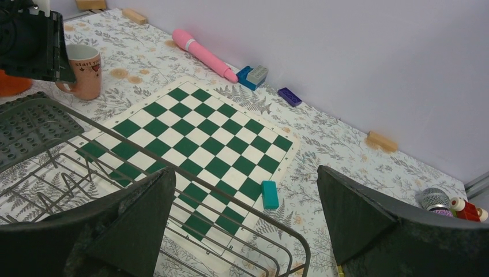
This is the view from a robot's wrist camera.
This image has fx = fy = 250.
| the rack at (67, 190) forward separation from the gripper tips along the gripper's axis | 3.8 inches |
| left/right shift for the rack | 10.5 inches left |
